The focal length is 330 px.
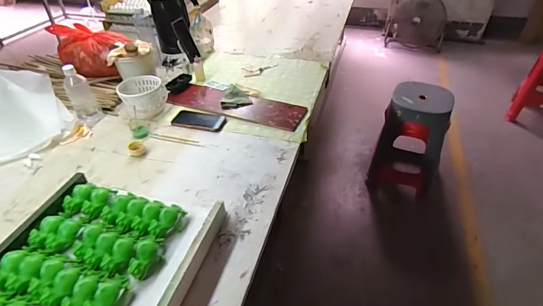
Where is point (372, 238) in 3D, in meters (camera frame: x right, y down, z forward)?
(0.509, 0.429, 1.683)

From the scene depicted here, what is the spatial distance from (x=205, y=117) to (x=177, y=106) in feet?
0.407

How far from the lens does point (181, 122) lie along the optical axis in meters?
1.065

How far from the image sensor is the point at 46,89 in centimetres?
126.4

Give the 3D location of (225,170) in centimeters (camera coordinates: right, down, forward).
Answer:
(-12.4, 4.6, 89.6)

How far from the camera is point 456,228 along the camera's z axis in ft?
5.600

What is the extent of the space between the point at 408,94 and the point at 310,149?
0.831 m

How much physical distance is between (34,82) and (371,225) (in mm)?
1615

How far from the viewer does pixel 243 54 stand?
1.472m

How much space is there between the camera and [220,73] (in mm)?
1354

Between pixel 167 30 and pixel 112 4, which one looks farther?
pixel 112 4

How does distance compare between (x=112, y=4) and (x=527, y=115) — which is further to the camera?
(x=527, y=115)

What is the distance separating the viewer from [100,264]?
0.651 meters

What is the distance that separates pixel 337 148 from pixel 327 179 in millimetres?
291

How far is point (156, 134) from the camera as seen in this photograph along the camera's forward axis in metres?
1.014

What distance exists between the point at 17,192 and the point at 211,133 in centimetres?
52.4

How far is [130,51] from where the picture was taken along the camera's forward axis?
3.575 ft

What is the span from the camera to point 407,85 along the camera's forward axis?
1.722 metres

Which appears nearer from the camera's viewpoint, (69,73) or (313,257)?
(69,73)

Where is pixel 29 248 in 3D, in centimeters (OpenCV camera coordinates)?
(-51.2, 20.1, 70.6)

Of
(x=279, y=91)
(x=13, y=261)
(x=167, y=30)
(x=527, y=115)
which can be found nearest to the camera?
(x=13, y=261)

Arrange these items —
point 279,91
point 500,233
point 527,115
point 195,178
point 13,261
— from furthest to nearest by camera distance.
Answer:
point 527,115 > point 500,233 > point 279,91 > point 195,178 > point 13,261

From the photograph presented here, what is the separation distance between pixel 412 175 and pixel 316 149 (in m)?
0.710
